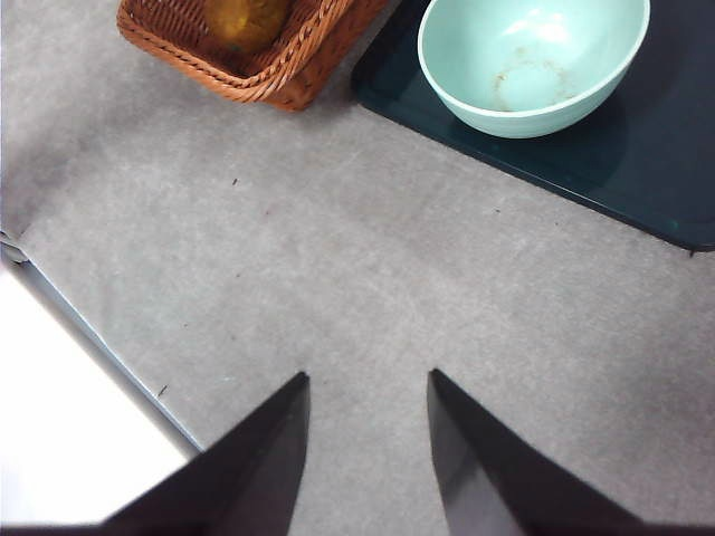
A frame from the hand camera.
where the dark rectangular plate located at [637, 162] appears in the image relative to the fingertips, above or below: above
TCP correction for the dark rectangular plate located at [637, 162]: 15 cm right, 2 cm up
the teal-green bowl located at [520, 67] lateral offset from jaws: 10 cm right
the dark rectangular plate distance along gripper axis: 18 cm
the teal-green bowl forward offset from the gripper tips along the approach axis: 25 cm
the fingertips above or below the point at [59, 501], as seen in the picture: above
